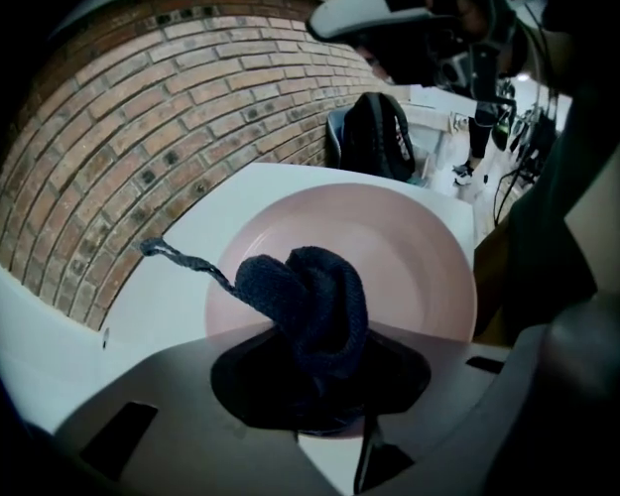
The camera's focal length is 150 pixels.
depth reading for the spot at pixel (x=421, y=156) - 119.5 cm
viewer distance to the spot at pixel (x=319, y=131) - 63.5 cm
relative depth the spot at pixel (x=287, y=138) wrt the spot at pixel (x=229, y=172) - 10.0 cm
